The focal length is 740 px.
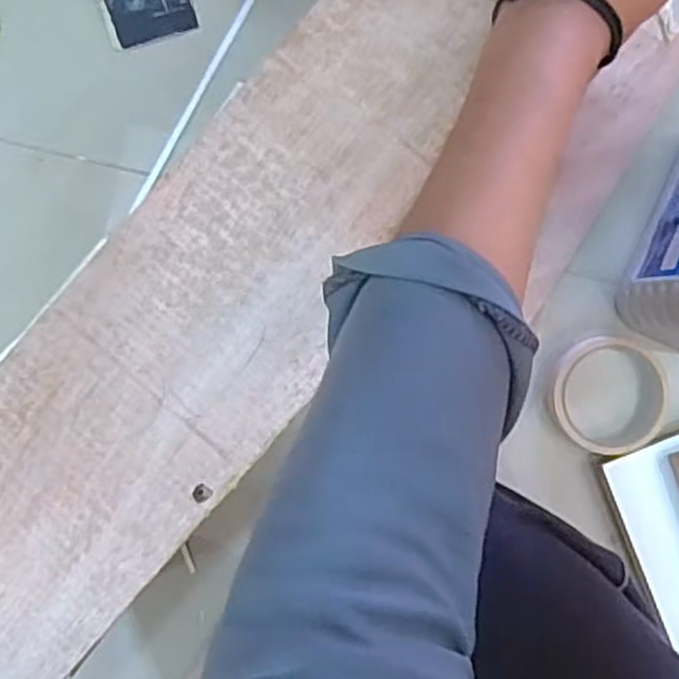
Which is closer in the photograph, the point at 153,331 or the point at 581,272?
the point at 153,331

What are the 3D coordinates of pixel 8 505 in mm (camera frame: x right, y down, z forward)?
(-153, 76, 341)

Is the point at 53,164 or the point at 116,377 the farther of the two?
the point at 53,164

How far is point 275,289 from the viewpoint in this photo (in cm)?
34.0

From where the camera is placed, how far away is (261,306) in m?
0.34

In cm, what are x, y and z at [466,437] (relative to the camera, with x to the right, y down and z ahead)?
(3.7, 2.9, 22.0)

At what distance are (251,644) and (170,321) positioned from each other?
184mm

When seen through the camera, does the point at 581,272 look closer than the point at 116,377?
No

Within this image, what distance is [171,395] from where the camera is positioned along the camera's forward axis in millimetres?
340

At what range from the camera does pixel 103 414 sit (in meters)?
0.34

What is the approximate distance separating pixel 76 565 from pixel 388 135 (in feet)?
0.81

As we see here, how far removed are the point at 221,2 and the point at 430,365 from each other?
474 millimetres

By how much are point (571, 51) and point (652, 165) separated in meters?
0.35

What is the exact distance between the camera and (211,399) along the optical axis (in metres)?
0.34

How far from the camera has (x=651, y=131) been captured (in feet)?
1.93

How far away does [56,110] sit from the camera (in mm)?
578

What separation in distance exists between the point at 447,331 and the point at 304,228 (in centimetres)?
13.1

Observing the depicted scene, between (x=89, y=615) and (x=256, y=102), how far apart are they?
0.820ft

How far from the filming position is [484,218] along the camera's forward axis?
24.7 centimetres

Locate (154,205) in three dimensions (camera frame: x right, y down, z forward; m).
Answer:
(-0.084, -0.061, 0.333)

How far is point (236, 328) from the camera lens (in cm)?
34.0
